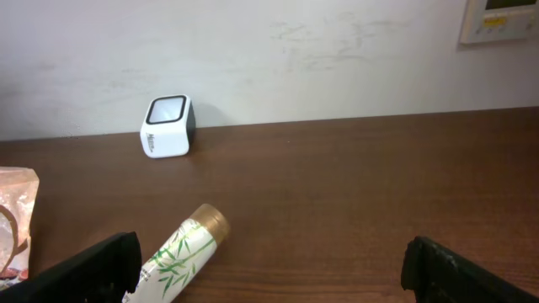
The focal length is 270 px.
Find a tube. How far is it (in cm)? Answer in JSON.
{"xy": [181, 252], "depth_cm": 27.2}
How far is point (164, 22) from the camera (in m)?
0.55
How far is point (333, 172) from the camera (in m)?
0.44
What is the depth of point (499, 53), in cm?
53.8
